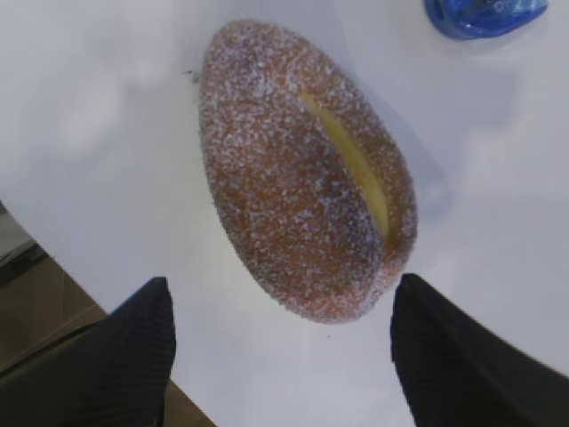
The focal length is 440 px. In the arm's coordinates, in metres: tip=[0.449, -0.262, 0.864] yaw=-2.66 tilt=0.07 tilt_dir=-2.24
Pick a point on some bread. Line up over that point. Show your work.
Bread: at (307, 170)
Spot straight below the gripper: (278, 267)
Gap right in the image ≈ 0.009 m
Gap up in the image ≈ 0.029 m
Image right, in the arm's axes = (cos(yaw), sin(yaw)) = (cos(-2.66), sin(-2.66)) = (-0.886, -0.463)
Image up, in the arm's axes = (-sin(yaw), cos(yaw)) = (0.463, -0.886)
Move = gap right × image right + gap up × image up = 0.009 × (-0.886, -0.463) + 0.029 × (0.463, -0.886) = (0.005, -0.030) m
Goal = tip + move = (0.449, -0.262) + (0.005, -0.030) = (0.454, -0.292) m
Distance to move = √(0.005² + (-0.030)²) = 0.030 m
Lined up before the move (within 0.02 m)? 0.030 ≥ 0.02, so no
